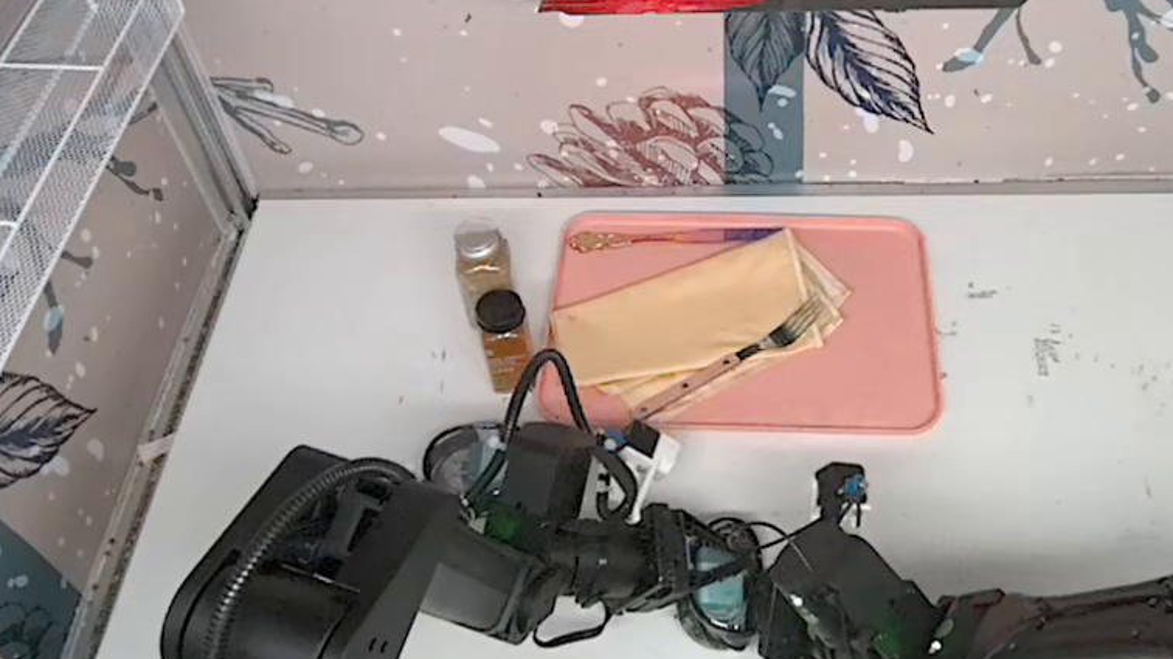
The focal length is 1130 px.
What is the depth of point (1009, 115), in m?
1.21
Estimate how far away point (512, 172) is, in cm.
125.6
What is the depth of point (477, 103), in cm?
119.0
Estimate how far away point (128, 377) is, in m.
1.12
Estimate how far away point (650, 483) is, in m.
0.90
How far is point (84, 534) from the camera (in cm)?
99.3
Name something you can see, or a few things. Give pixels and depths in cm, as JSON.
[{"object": "tan spice jar", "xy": [481, 256], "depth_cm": 104.8}, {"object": "white wire mesh basket", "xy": [69, 48], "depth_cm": 91.0}]
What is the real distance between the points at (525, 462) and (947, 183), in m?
0.66
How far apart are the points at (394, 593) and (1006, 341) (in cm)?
72.7
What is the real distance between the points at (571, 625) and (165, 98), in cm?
69.6
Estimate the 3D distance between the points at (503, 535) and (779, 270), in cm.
43.7
